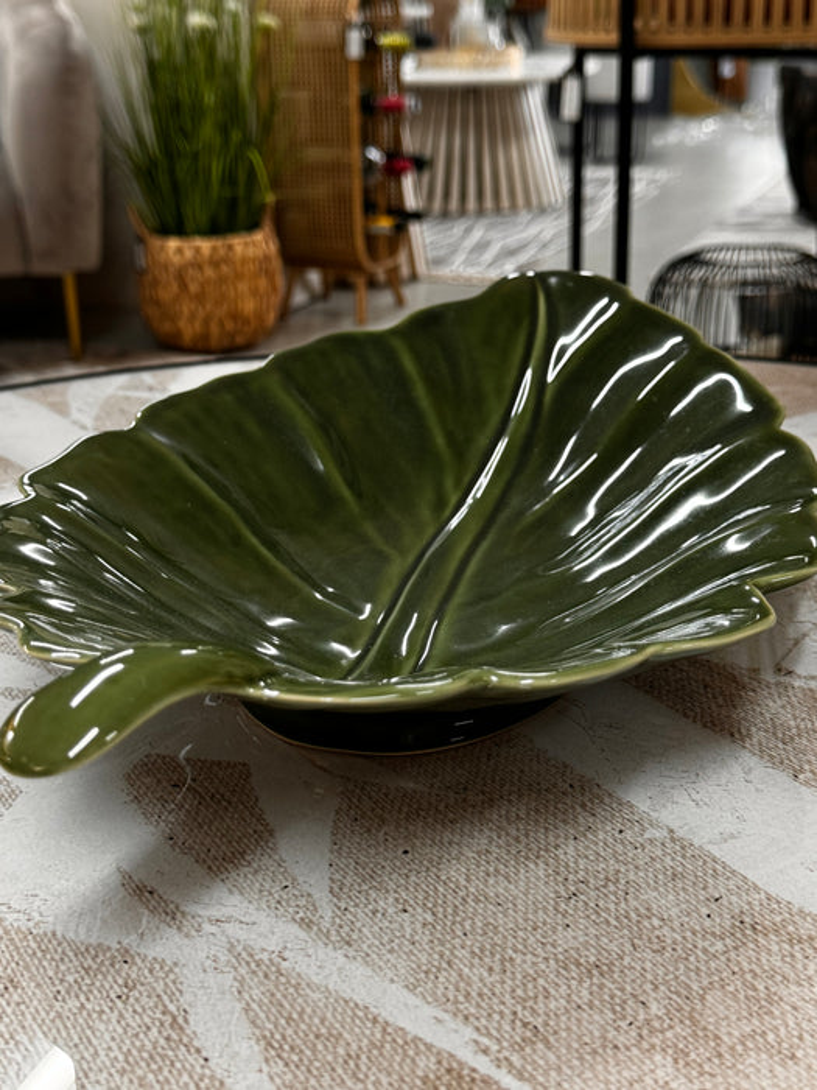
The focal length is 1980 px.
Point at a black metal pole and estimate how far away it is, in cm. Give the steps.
Location: (578, 164)
Edge pixels: (575, 271), (579, 49)
Apparent size = sqrt((579 - 575)^2 + (271 - 49)^2) = 222 px
Actual size: about 36.8 cm
Depth = focal length * actual size / apparent size = 1980 * 36.8 / 222 = 328.2 cm
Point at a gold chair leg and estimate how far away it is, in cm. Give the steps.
Location: (72, 315)
Edge pixels: (67, 273), (77, 358)
Apparent size = sqrt((77 - 67)^2 + (358 - 273)^2) = 86 px
Actual size: about 15.8 cm
Depth = focal length * actual size / apparent size = 1980 * 15.8 / 86 = 363.8 cm
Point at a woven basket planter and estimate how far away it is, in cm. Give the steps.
Location: (210, 287)
Edge pixels: (139, 288), (282, 285)
Apparent size = sqrt((282 - 139)^2 + (288 - 285)^2) = 143 px
Actual size: about 25.9 cm
Depth = focal length * actual size / apparent size = 1980 * 25.9 / 143 = 358.6 cm
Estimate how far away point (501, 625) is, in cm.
182.6
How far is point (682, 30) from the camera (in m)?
2.739
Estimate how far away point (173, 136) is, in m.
3.453
